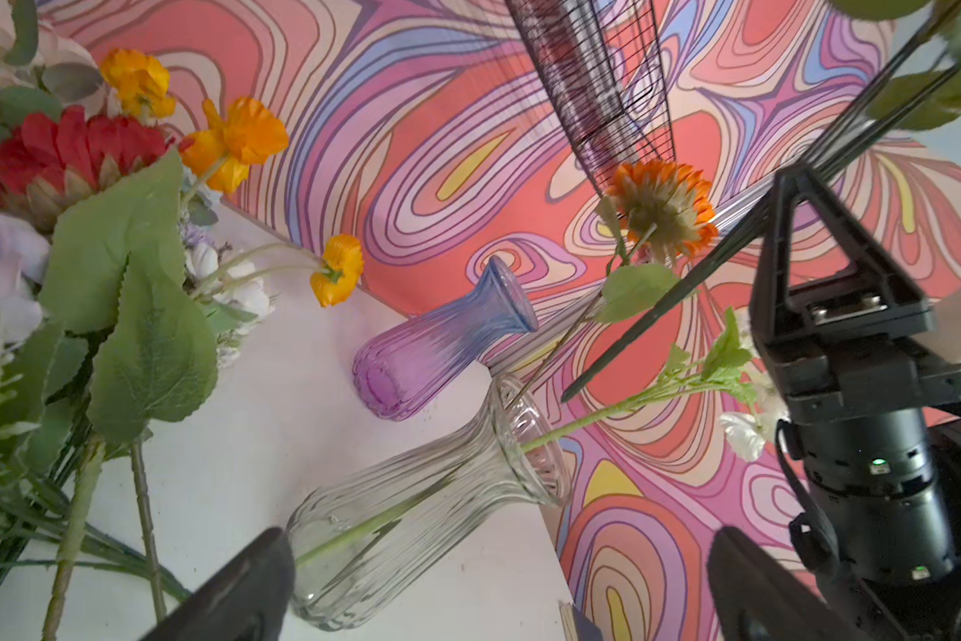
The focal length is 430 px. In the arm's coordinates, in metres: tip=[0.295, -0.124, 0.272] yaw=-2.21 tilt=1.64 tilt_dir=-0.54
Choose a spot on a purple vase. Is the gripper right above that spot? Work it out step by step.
Purple vase: at (433, 342)
Spot straight below the gripper: below the picture
Gap right in the picture ≈ 0.061 m
Gap up in the picture ≈ 0.393 m
Picture right, in the arm's axes = (cos(yaw), sin(yaw)) = (cos(-2.21), sin(-2.21)) = (-0.597, -0.803)
Picture up, in the arm's axes = (-sin(yaw), cos(yaw)) = (0.803, -0.597)
Move = gap right × picture right + gap up × picture up = 0.061 × (-0.597, -0.803) + 0.393 × (0.803, -0.597) = (0.279, -0.284) m
New position = tip + move = (0.295, -0.124) + (0.279, -0.284) = (0.574, -0.408) m
Length of the move = √(0.279² + (-0.284)²) = 0.398 m
Lined up (within 0.02 m)? 0.398 ≥ 0.02, so no
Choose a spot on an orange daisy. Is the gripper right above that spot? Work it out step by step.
Orange daisy: at (661, 204)
Spot straight below the gripper: below the picture
Gap right in the picture ≈ 0.061 m
Gap up in the picture ≈ 0.324 m
Picture right, in the arm's axes = (cos(yaw), sin(yaw)) = (cos(-2.21), sin(-2.21)) = (-0.597, -0.803)
Picture up, in the arm's axes = (-sin(yaw), cos(yaw)) = (0.803, -0.597)
Move = gap right × picture right + gap up × picture up = 0.061 × (-0.597, -0.803) + 0.324 × (0.803, -0.597) = (0.224, -0.242) m
New position = tip + move = (0.295, -0.124) + (0.224, -0.242) = (0.519, -0.366) m
Length of the move = √(0.224² + (-0.242)²) = 0.330 m
Lined up (within 0.02 m)? 0.330 ≥ 0.02, so no
